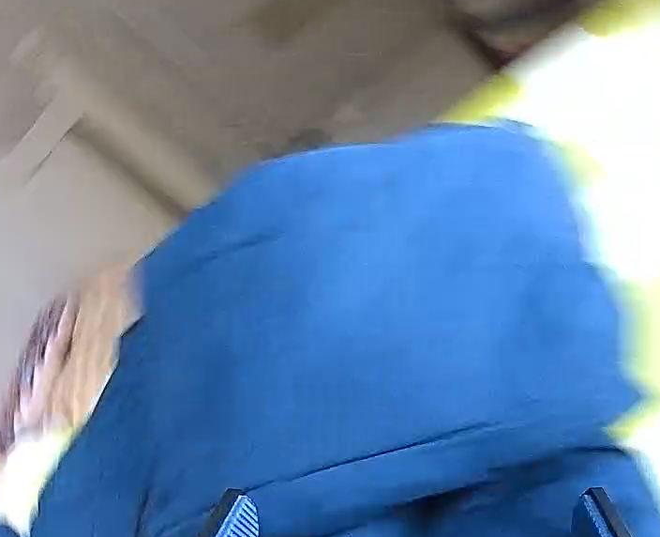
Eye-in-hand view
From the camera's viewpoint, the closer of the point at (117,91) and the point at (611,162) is the point at (611,162).
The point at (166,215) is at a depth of 46.6 in.
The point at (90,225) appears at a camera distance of 46.9 in.
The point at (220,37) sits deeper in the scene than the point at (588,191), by 30.6 in.
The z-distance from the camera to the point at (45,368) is 40.8 in.
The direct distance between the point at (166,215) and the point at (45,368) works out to 15.5 in.
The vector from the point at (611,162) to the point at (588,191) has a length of 0.7 in.
